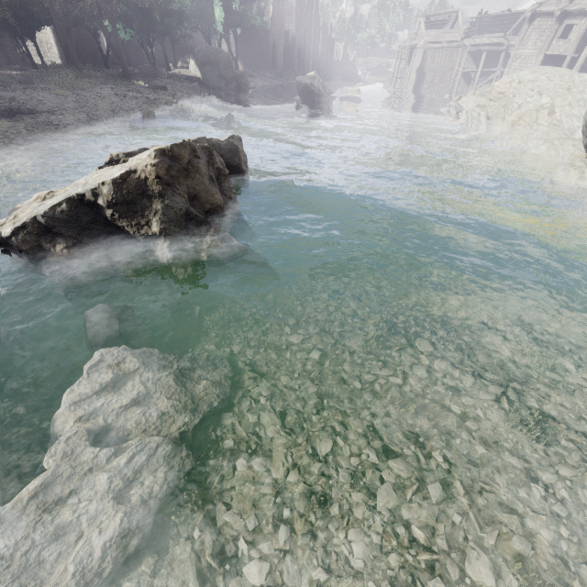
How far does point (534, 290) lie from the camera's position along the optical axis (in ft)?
19.8

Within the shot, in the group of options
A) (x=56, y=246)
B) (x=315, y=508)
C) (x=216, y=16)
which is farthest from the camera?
(x=216, y=16)

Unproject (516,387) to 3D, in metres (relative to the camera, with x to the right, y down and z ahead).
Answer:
(3.09, 1.30, 4.06)

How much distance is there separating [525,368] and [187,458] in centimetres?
475

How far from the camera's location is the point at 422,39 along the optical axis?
4069cm

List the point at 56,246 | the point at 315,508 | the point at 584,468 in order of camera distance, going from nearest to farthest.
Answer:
the point at 315,508 → the point at 584,468 → the point at 56,246

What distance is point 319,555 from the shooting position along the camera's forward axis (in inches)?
106

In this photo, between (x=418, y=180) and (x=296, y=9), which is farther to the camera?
(x=296, y=9)

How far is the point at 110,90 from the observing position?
1748 centimetres

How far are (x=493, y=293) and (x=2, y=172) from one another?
1230cm

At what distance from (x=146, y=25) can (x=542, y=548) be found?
122 feet

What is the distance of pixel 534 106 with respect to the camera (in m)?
16.7

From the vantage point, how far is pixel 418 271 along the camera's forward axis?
6.33 meters

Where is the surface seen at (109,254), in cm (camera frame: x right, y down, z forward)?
(-297, -63, 475)

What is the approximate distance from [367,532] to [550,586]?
5.02 ft

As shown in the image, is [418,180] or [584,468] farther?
[418,180]

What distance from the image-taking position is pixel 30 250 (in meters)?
4.16

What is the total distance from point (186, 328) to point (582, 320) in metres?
7.02

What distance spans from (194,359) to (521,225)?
10.9 meters

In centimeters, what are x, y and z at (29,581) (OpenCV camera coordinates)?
(-211, 231, 235)

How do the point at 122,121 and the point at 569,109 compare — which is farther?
the point at 569,109

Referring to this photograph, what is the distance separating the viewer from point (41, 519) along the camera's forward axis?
254 cm

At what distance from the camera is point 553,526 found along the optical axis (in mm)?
2840
